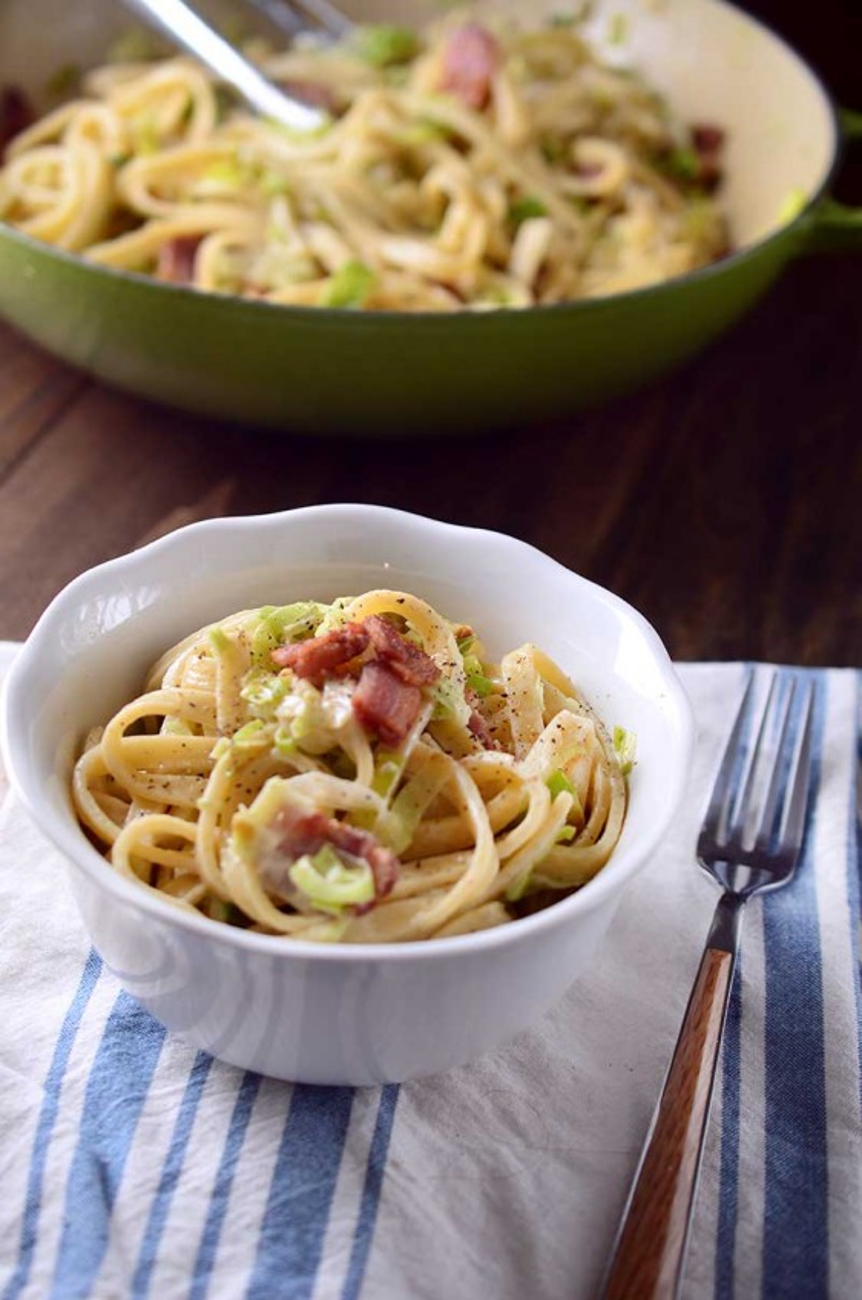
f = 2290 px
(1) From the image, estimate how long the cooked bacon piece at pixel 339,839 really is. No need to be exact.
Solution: 27 millimeters
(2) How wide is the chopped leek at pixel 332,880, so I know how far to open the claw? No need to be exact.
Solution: 11 millimeters
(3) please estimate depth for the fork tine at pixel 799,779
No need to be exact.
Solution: 584 millimeters
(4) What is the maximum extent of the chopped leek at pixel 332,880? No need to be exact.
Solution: 18 millimeters
